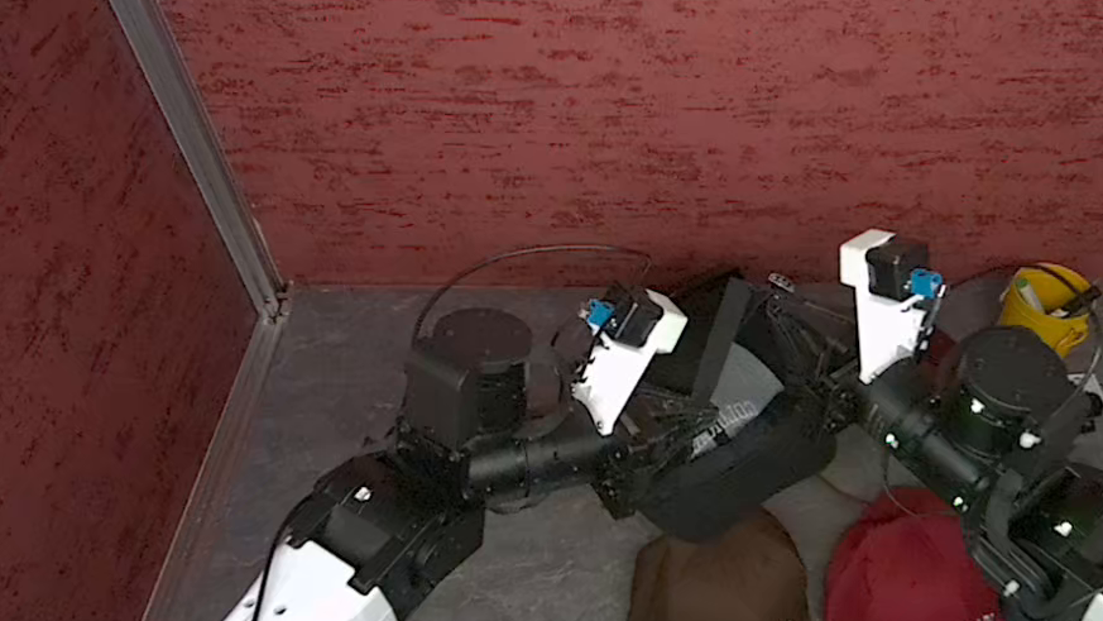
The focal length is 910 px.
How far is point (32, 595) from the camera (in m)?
0.813
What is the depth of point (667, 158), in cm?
109.5
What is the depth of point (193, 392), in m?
1.090
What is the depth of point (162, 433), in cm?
102.4
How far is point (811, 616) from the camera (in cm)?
93.5
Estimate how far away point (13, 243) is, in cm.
78.5
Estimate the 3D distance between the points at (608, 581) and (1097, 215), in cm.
77.2
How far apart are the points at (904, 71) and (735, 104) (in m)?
0.187
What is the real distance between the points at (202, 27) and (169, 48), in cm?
4.5
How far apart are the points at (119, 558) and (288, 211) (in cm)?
46.7
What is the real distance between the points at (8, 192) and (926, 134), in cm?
91.9
